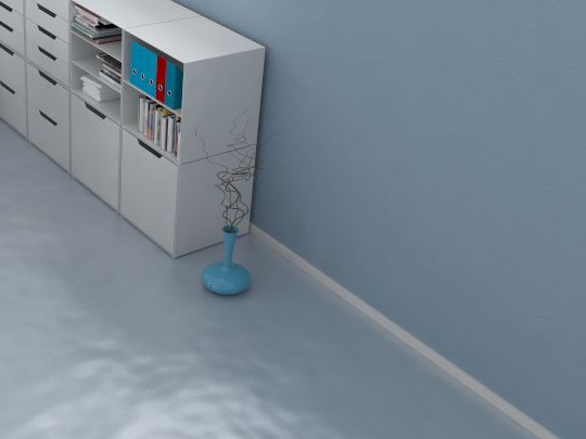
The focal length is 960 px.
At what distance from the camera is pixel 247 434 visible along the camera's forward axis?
4.16 m

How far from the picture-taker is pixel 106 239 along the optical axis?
17.7 feet

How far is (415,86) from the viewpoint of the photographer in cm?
436

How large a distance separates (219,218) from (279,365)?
3.67 ft

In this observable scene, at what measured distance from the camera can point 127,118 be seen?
5.36m

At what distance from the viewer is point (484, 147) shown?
415 cm

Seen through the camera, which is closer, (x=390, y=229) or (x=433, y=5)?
(x=433, y=5)

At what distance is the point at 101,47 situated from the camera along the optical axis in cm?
534

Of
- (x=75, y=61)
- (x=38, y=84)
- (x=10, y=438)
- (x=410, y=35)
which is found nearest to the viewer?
(x=10, y=438)

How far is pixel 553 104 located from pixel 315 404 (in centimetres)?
168

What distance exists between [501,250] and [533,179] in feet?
1.28

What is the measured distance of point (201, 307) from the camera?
194 inches

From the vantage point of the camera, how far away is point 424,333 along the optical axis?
475 cm

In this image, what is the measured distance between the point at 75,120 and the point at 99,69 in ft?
1.32

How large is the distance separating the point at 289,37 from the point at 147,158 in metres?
1.04

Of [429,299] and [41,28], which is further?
[41,28]

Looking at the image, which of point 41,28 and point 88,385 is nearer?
point 88,385

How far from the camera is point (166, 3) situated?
217 inches

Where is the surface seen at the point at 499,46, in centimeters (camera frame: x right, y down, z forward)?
(85, -71, 394)

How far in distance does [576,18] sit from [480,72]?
522 mm

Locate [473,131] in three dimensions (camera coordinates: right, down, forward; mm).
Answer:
(781, -381, 4168)

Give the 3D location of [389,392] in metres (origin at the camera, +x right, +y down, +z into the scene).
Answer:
(0.44, 0.79, 4.50)

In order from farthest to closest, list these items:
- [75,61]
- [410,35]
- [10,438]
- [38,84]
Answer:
1. [38,84]
2. [75,61]
3. [410,35]
4. [10,438]
